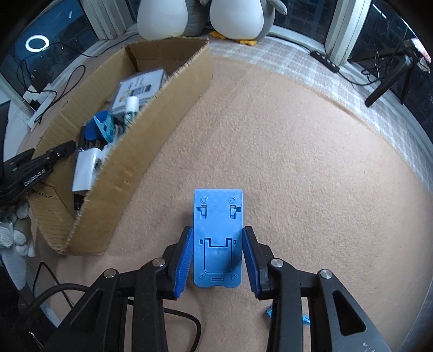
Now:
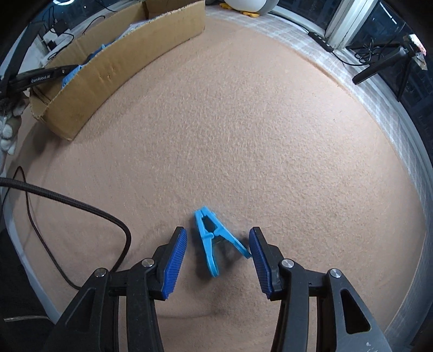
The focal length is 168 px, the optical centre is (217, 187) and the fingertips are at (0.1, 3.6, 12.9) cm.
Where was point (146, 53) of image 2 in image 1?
[159, 134]
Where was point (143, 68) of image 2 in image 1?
[159, 151]
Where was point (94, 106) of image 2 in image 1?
[118, 214]
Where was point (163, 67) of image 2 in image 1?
[184, 148]
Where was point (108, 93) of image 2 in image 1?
[129, 194]
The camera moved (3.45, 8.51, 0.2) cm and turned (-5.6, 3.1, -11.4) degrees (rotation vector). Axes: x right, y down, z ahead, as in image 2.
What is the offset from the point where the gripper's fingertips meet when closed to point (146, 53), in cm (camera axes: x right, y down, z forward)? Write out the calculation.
Match in image 1: (159, 134)
Lens distortion: too large to triangulate
Estimated depth ≈ 13.8 cm
Right of the camera ≈ -8.5 cm
Down from the camera ≈ -16.1 cm
From the fingertips = (right, down, depth) - fingertips = (-8.5, -16.1, 13.8) - (0.1, 3.6, 12.9) = (-8.6, -19.7, 0.9) cm
Between the fingers? no
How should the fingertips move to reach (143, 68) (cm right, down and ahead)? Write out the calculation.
Match in image 1: (159, 151)
Lens distortion: too large to triangulate
Estimated depth ≈ 15.8 cm
Right of the camera ≈ -9.4 cm
Down from the camera ≈ -15.3 cm
From the fingertips = (right, down, depth) - fingertips = (-9.4, -15.3, 15.8) - (0.1, 3.6, 12.9) = (-9.5, -18.9, 2.9) cm
Between the fingers? no
